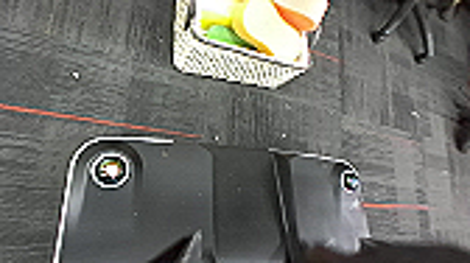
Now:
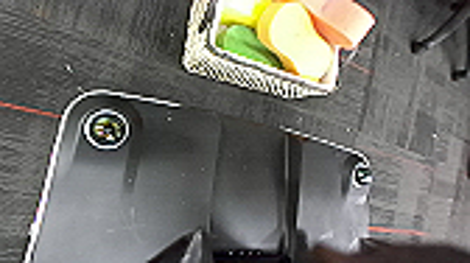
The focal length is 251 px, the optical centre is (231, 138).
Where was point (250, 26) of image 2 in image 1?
[227, 26]
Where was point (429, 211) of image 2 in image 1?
[429, 184]
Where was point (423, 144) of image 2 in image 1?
[406, 121]
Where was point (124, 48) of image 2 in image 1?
[122, 56]
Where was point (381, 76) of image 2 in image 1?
[351, 64]
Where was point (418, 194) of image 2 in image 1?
[414, 169]
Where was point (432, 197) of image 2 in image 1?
[428, 170]
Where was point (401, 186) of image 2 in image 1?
[395, 162]
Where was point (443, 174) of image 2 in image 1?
[432, 148]
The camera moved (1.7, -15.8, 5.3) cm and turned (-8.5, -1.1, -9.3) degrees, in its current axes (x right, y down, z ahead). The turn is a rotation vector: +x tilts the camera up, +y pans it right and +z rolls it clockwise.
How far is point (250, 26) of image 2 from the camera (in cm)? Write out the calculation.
Match in image 1: (227, 26)
Lens distortion: small
Corrected for the turn = (227, 26) rotated by (8.5, 1.1, 9.3) degrees = (255, -21)
Parallax in y = -21 - 26 = -47 px
Pixels from centre = -21 - 138 = -159 px
Depth = (focal length · move down - pixels from centre · move ahead) / parallax = (251 · (-15.8) - (-159) · 5.3) / (-47) = (-3965.8 - (-842.7)) / (-47) = -3123.1 / (-47) = 66.4 cm
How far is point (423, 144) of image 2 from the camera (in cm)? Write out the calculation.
Match in image 1: (406, 121)
Lens distortion: small
Corrected for the turn = (406, 121) rotated by (8.5, 1.1, 9.3) degrees = (419, 113)
Parallax in y = 113 - 144 = -31 px
Pixels from centre = 113 - 138 = -25 px
Depth = (focal length · move down - pixels from centre · move ahead) / parallax = (251 · (-15.8) - (-25) · 5.3) / (-31) = (-3965.8 - (-132.5)) / (-31) = -3833.3 / (-31) = 123.7 cm
